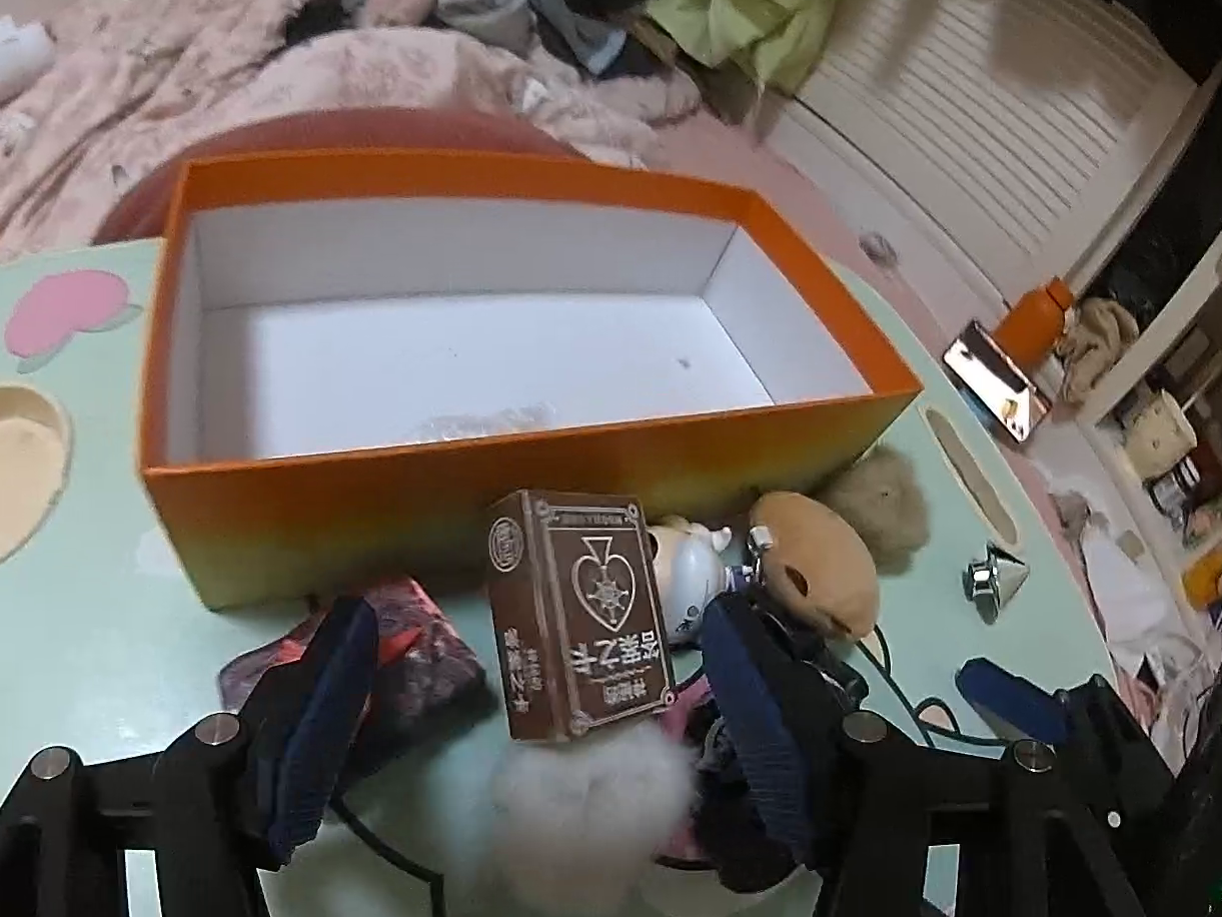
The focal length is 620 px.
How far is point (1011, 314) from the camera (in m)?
0.603
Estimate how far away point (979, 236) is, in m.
0.676
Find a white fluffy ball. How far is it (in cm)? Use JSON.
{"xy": [591, 807], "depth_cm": 12.0}
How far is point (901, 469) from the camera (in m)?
0.221
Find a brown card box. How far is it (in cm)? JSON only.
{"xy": [581, 617], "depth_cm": 13.4}
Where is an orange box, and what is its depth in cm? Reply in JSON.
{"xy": [441, 507], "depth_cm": 14.2}
